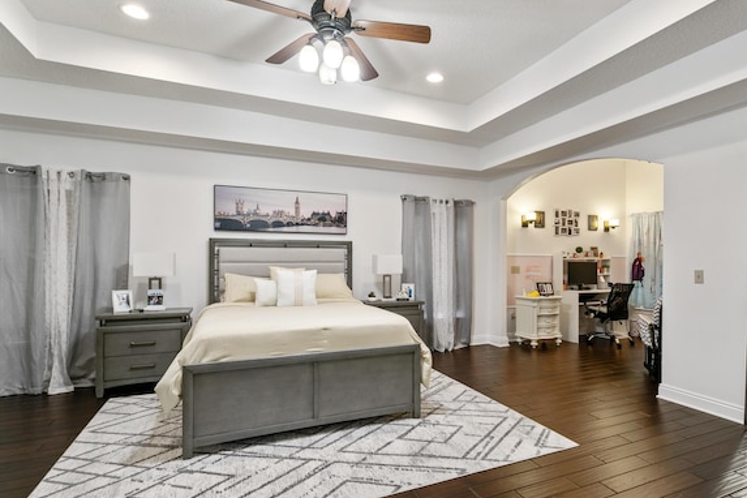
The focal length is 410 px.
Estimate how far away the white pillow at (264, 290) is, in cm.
420.7
